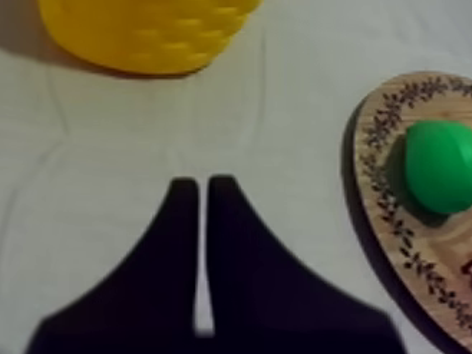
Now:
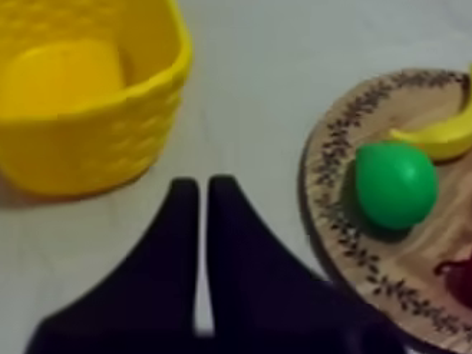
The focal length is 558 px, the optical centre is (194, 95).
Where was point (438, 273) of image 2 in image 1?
[465, 271]
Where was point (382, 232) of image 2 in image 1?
[420, 211]
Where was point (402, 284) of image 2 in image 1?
[432, 267]
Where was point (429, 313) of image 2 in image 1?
[454, 305]
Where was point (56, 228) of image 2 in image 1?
[81, 96]
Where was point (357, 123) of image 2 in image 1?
[411, 105]
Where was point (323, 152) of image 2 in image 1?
[375, 117]
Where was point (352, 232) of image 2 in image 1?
[391, 200]
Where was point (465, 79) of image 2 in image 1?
out of view
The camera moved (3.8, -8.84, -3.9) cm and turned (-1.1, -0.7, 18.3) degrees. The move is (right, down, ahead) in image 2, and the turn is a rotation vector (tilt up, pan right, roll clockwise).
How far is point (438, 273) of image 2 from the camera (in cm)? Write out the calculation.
Match in image 1: (465, 271)
Lens distortion: too large to triangulate
Estimated depth ~ 39.2 cm
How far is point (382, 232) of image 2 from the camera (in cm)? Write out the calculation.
Match in image 1: (420, 211)
Lens distortion: too large to triangulate
Estimated depth ~ 41.9 cm
